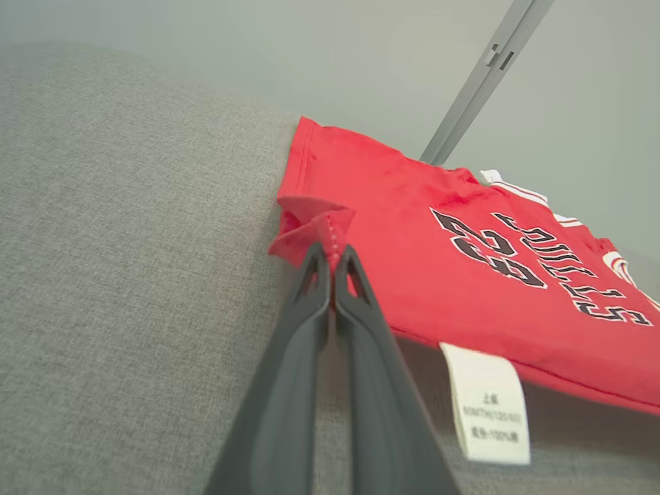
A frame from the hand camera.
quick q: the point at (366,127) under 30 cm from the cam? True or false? false
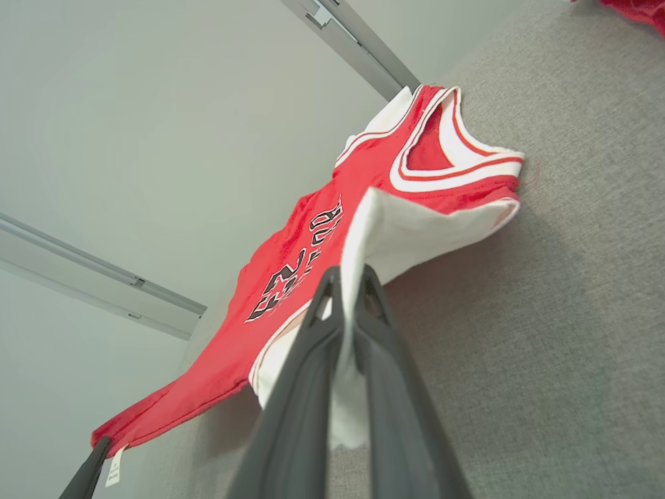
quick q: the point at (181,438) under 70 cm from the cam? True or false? true
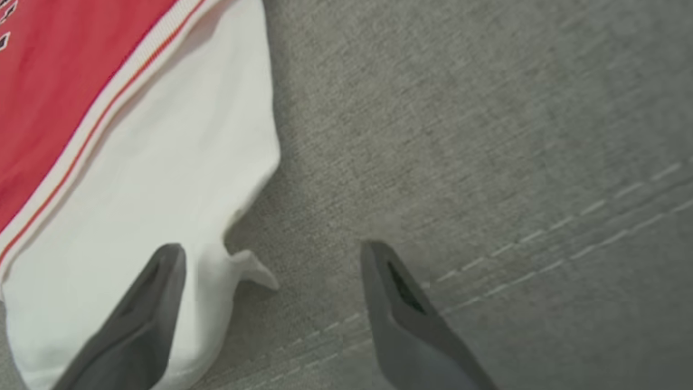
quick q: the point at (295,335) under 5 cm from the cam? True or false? false
